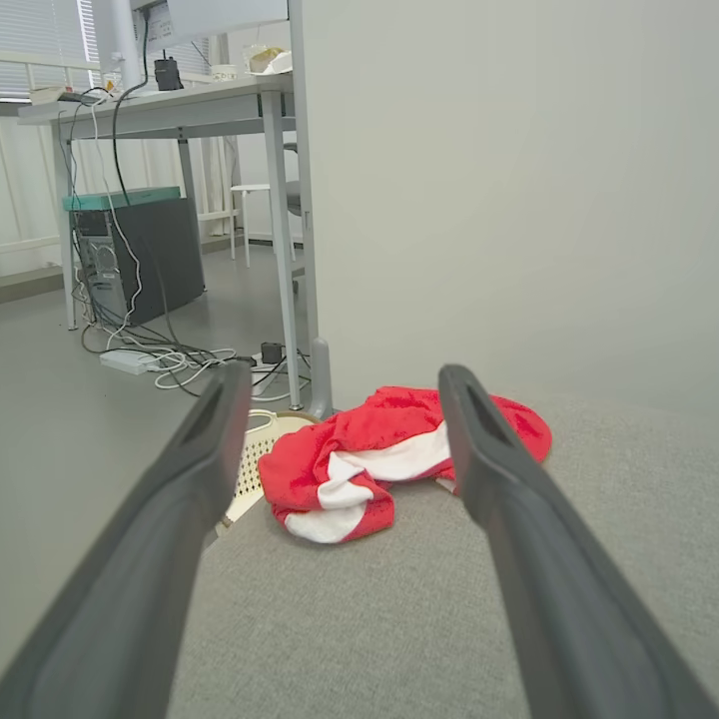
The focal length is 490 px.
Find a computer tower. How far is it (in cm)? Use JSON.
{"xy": [158, 223], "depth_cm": 192.4}
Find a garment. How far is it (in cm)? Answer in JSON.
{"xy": [332, 465], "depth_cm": 34.7}
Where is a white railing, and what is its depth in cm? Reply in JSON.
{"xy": [212, 211], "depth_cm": 339.7}
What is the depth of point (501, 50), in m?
0.70
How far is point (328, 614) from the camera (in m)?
0.28
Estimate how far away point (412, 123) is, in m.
0.80
